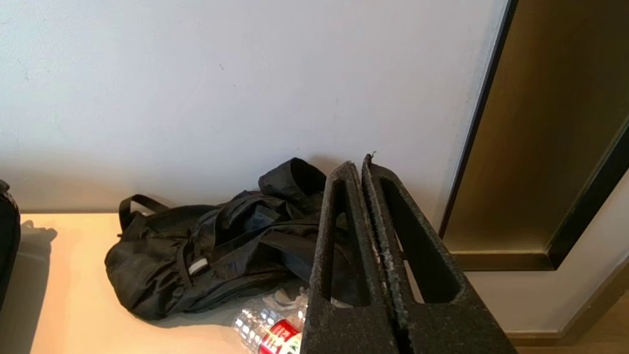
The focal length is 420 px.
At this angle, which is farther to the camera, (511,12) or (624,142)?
(624,142)

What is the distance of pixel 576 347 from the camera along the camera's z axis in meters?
1.462

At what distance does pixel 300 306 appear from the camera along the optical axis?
0.620 meters

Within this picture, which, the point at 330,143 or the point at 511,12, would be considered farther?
the point at 330,143

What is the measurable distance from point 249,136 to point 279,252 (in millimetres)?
205

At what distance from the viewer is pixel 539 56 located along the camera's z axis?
598 millimetres

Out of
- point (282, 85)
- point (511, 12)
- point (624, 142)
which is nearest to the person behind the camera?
point (511, 12)

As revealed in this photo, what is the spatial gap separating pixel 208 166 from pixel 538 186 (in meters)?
0.631

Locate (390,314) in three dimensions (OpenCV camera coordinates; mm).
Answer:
(15, 27, 81)

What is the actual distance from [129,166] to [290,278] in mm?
368

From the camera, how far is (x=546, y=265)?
1.002 metres

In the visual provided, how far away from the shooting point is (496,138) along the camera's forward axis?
71.2 centimetres

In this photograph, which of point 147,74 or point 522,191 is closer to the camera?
point 147,74

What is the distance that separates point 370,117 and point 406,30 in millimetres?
149

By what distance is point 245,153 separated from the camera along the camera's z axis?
0.729 meters

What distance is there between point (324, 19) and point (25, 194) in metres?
0.690

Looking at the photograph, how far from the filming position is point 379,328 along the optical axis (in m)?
0.078

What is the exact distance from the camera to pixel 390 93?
2.085ft

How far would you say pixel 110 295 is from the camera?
27.95 inches

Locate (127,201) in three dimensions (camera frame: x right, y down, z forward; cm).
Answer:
(-35.6, 4.7, 78.4)

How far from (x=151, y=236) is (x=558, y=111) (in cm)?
69.6

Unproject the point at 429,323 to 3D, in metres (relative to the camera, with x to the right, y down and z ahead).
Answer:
(0.021, 0.027, 0.078)

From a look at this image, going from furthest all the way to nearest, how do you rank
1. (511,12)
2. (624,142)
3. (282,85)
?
(624,142) > (282,85) > (511,12)
